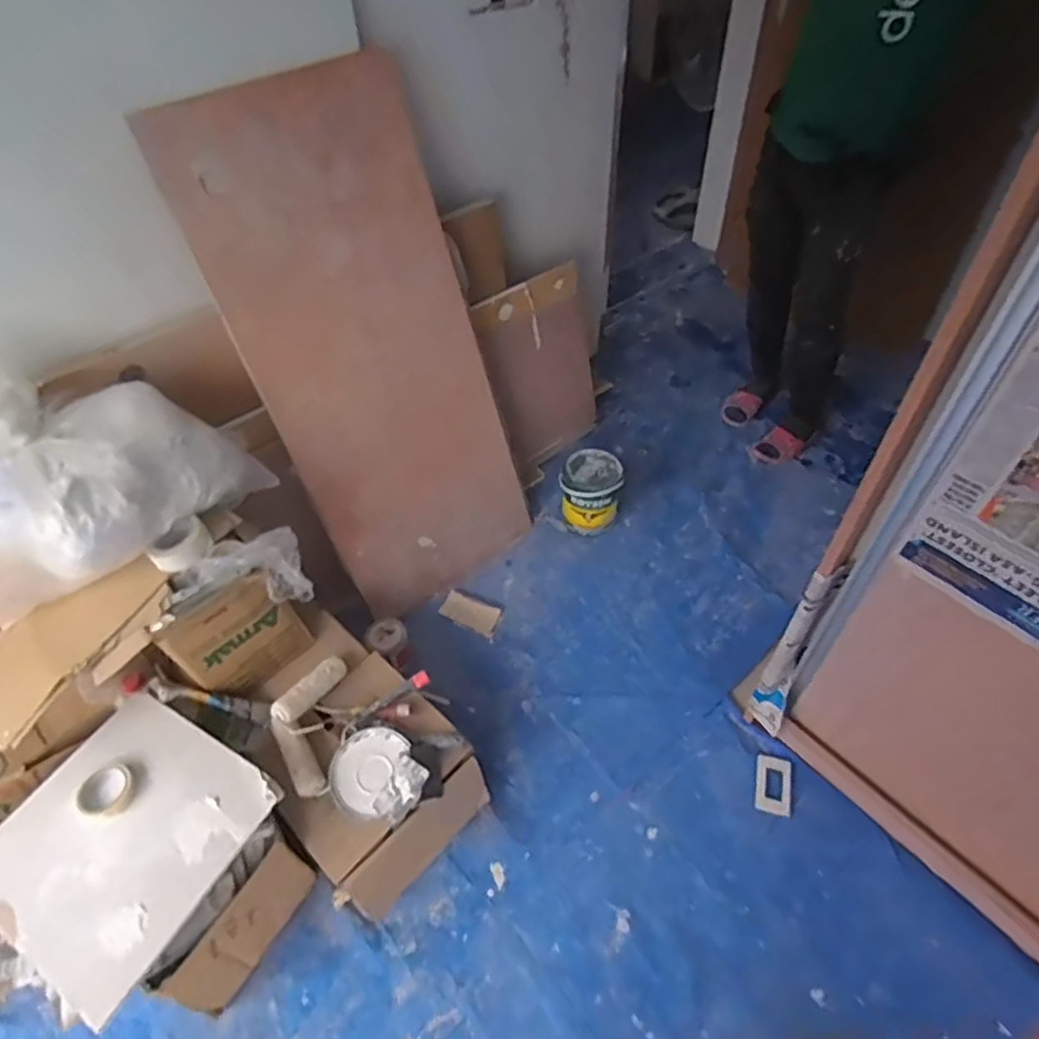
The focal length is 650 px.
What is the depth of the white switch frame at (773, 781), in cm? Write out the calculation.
Edge pixels: (775, 756), (773, 815)
Real size ≈ 13.2 cm
Apparent size = sqrt((775 - 773)^2 + (815 - 756)^2) = 59 px
Depth = focal length * real size / apparent size = 650 * 13.2 / 59 = 145.4 cm
